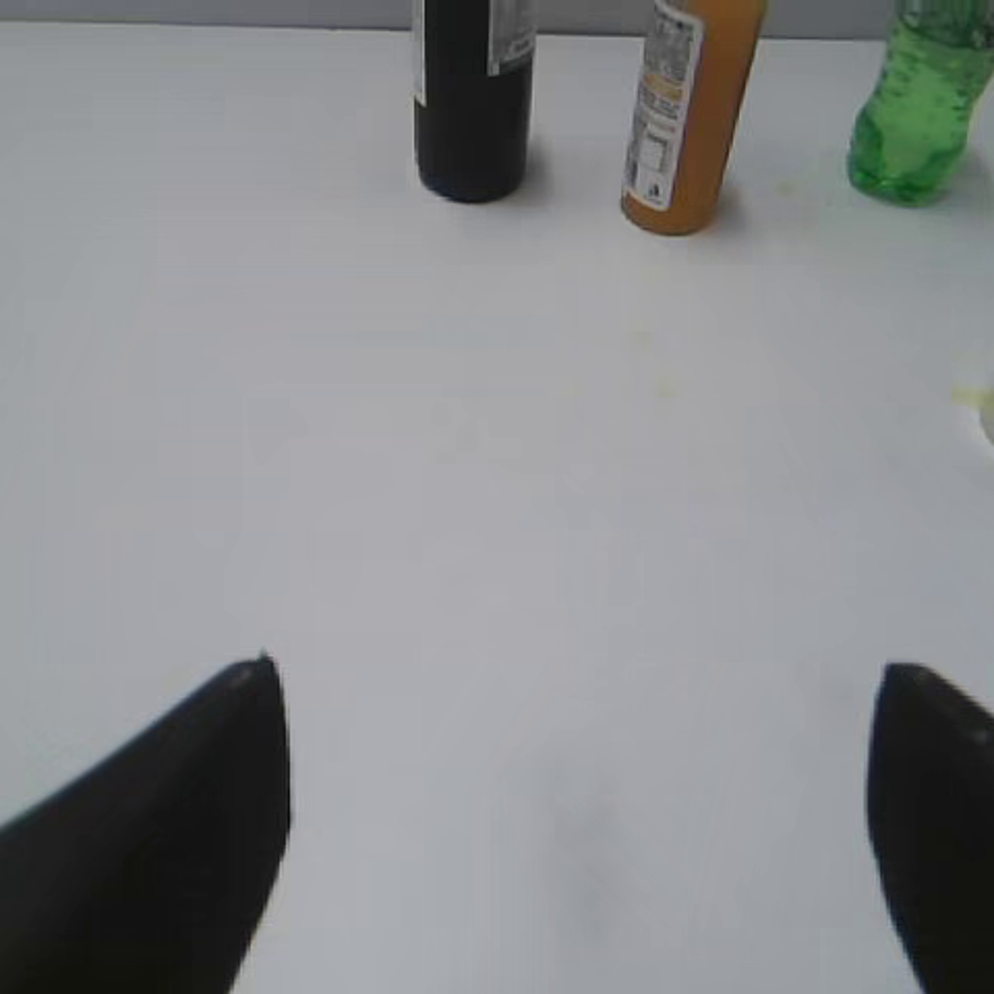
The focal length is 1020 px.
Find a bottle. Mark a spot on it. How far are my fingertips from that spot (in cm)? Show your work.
Where the fingertips would meet: at (574, 731), depth ~ 12.0 cm
Bottle: at (700, 46), depth ~ 45.2 cm
Ahead = object depth - fingertip depth = 45.2 - 12.0 = 33.2 cm
Right of the fingertips ~ 6.2 cm
Down from the fingertips ~ -21.6 cm
Straight-line distance = sqrt(ahead**2 + right**2 + down**2) = sqrt(33.2**2 + 6.2**2 + (-21.6)**2) = 40.1 cm
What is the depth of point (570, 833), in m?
0.324
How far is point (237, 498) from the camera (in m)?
0.397
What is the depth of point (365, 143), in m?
0.559
